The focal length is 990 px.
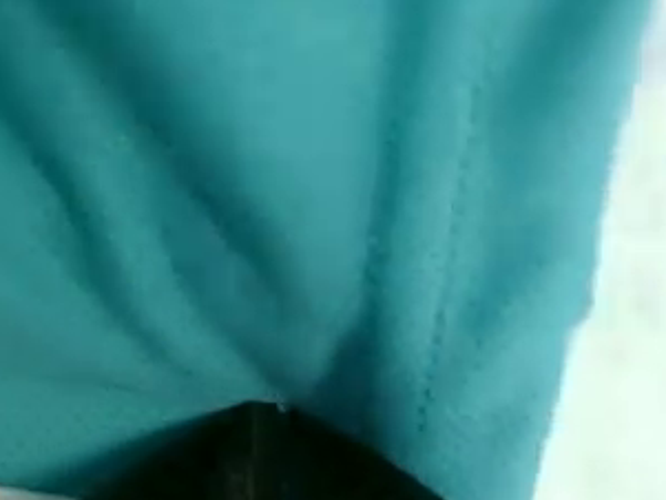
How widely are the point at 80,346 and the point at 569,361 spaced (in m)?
0.062

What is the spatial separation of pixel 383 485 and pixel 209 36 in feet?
0.184

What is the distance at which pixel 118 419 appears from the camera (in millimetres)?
130

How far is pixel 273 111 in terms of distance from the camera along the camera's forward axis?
11.9 cm

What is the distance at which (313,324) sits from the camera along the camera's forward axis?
12.6 centimetres

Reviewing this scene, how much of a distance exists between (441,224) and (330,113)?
1.9cm

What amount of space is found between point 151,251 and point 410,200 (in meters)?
0.033

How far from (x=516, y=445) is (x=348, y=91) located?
4.8 cm

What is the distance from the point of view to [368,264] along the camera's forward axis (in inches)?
4.83

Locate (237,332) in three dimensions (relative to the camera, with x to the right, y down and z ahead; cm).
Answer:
(-1.2, 1.1, 12.7)

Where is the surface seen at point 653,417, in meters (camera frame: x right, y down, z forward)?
(0.040, 0.021, 0.123)

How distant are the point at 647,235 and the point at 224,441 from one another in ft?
0.187

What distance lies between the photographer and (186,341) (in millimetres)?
127

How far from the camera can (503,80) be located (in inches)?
4.59

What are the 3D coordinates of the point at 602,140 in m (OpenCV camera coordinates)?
(0.031, -0.013, 0.117)

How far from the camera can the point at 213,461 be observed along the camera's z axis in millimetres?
119

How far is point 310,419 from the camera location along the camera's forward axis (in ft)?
0.423

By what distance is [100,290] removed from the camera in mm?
125
